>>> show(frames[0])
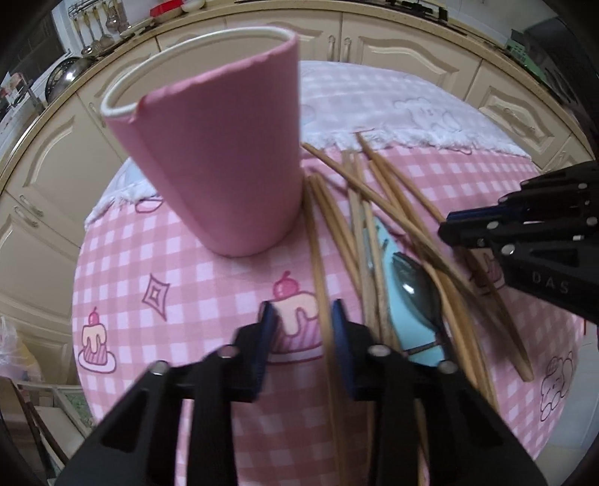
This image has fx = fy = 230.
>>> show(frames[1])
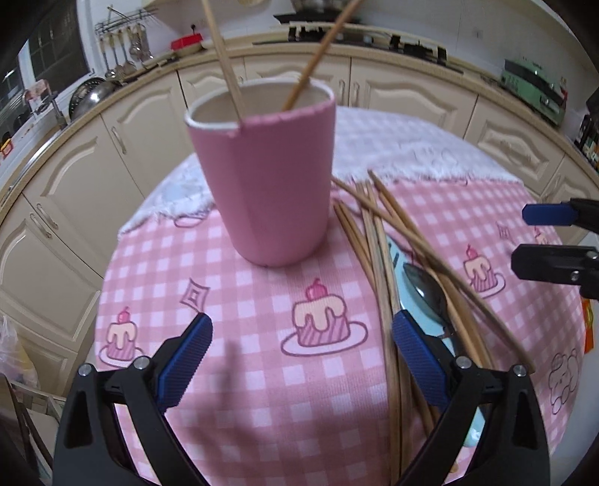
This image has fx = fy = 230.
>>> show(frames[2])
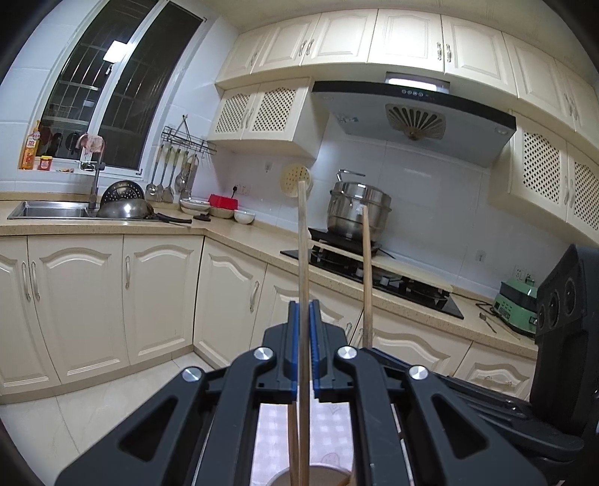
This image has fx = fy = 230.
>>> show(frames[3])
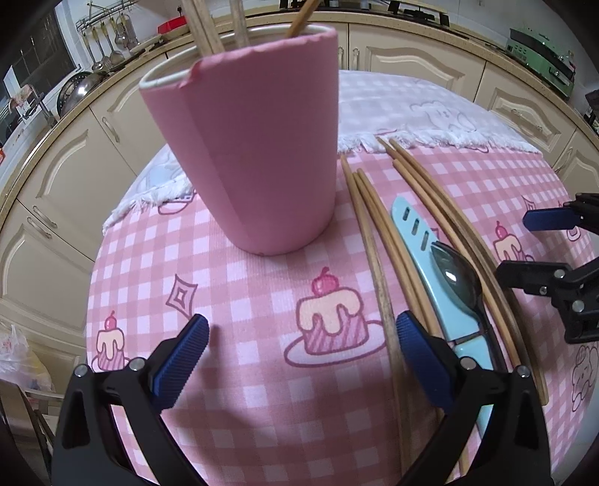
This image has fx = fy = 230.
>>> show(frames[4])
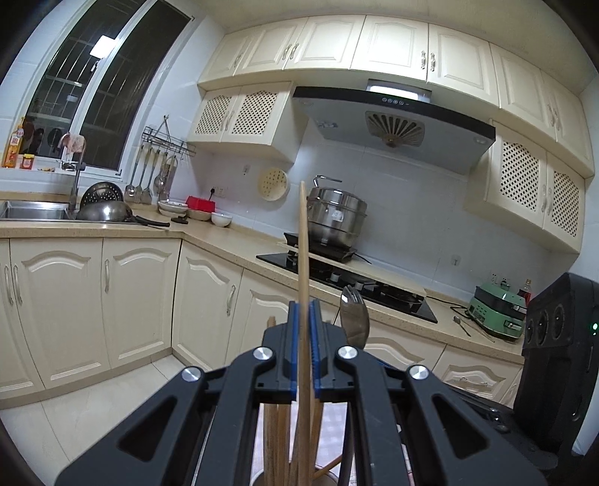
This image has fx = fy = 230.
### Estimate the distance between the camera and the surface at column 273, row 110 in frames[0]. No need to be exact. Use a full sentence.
The estimated depth of the surface at column 273, row 110 in frames[0] from the camera is 0.06 m.

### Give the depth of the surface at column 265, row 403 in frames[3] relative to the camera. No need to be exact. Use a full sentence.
The z-distance from the camera to the surface at column 265, row 403 in frames[3] is 0.10 m.

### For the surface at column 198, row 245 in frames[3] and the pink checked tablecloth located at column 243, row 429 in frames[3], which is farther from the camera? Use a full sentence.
Seen from the camera, of the surface at column 198, row 245 in frames[3] and the pink checked tablecloth located at column 243, row 429 in frames[3] the further one is the surface at column 198, row 245 in frames[3].

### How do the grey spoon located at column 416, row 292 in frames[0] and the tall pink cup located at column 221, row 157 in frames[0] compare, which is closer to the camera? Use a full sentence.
The nearer to the camera, of the grey spoon located at column 416, row 292 in frames[0] and the tall pink cup located at column 221, row 157 in frames[0], is the tall pink cup.

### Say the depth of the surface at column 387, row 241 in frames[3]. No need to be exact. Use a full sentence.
The distance between the lens and the surface at column 387, row 241 in frames[3] is 0.13 m.

